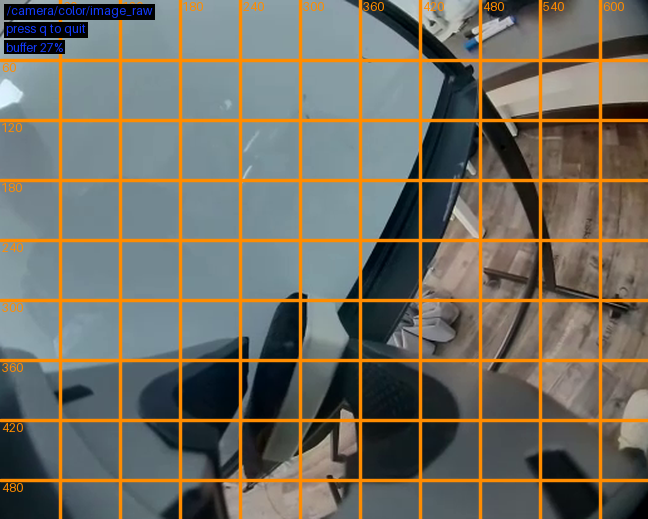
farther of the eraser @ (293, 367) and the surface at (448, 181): the surface at (448, 181)
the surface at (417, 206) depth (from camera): 14.4 centimetres
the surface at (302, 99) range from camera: 11.4 centimetres
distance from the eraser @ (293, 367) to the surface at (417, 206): 14.2 centimetres
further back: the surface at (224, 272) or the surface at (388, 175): the surface at (388, 175)
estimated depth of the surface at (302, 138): 12.0 centimetres
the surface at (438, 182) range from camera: 13.0 centimetres
